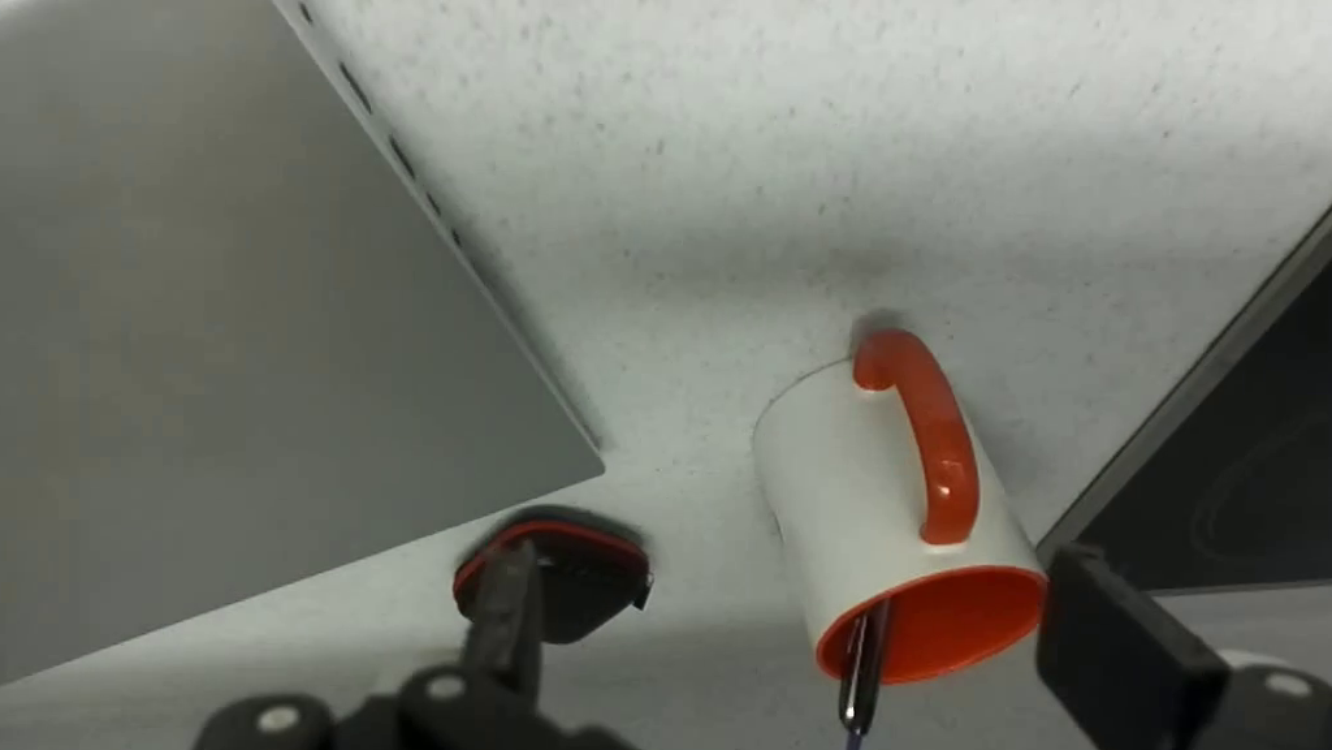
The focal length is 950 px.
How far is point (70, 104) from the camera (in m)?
0.22
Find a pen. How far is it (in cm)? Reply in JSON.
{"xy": [863, 671], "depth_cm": 34.7}
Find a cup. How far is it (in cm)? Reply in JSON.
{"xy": [848, 481], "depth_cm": 33.0}
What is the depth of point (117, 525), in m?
0.35
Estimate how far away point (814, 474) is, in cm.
34.3
